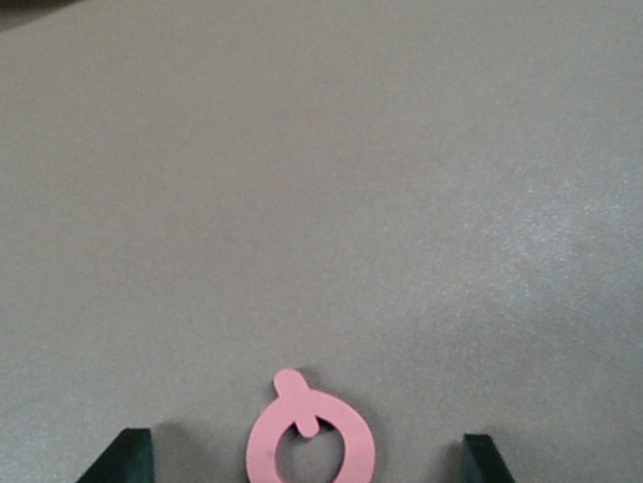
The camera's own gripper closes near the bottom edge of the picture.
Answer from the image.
the pink Q-shaped letter alignment move from the gripper's centerline (mm; positive means right and up): [-1, 22]
